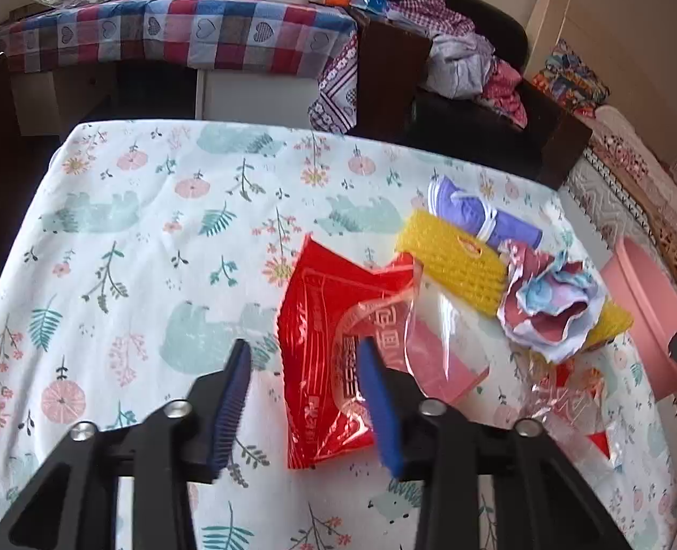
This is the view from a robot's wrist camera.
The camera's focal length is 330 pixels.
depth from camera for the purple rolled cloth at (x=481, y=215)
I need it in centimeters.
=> That's 23.2 cm.
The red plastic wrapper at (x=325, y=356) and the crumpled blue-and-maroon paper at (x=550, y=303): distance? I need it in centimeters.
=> They're about 13.4 cm apart.
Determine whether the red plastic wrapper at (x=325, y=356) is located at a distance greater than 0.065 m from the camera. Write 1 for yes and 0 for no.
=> 1
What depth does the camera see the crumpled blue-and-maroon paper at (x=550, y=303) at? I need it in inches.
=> About 6.3 in from the camera.
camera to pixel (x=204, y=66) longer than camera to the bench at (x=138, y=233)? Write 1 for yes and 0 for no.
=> 1
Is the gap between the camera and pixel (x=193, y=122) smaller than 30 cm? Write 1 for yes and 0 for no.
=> 1
